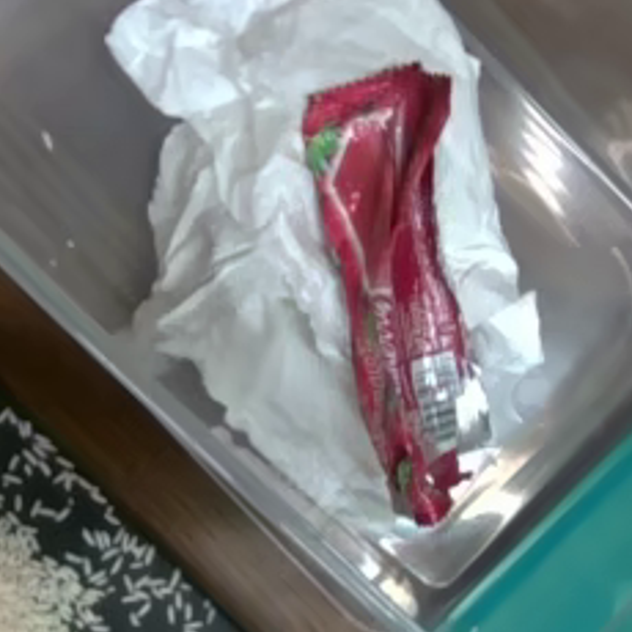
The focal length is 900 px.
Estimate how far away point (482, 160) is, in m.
0.29
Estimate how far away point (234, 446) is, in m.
0.29
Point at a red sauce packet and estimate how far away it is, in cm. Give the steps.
Position in the image: (375, 119)
Edge pixels: (374, 78), (409, 513)
Span in the image = √((409 − 374)² + (513 − 78)²) = 436 px
Physical span ≈ 13.2 cm
Distance = focal length × physical span ÷ span in the image = 900 × 13.2 ÷ 436 = 27.2 cm
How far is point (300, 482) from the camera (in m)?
0.28
